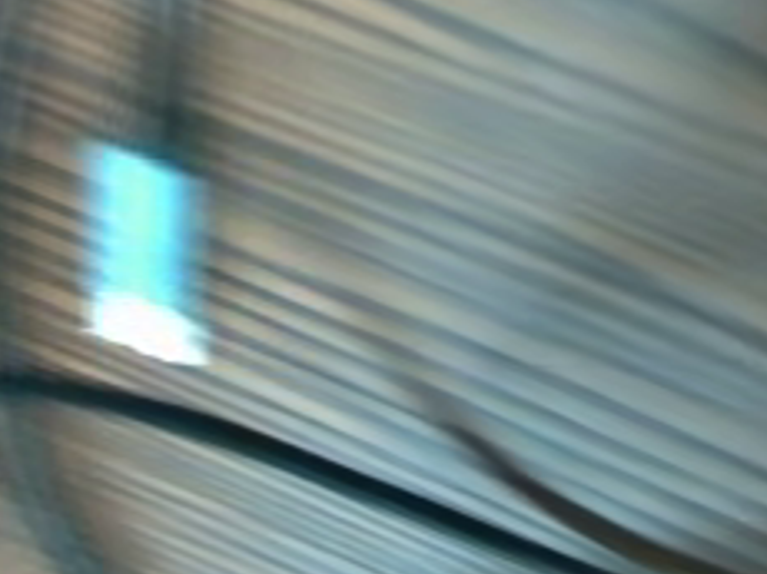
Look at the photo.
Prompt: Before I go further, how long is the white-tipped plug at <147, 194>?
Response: Looks like 2.8 centimetres.

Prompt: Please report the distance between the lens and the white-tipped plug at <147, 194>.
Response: 14.0 centimetres from the camera.

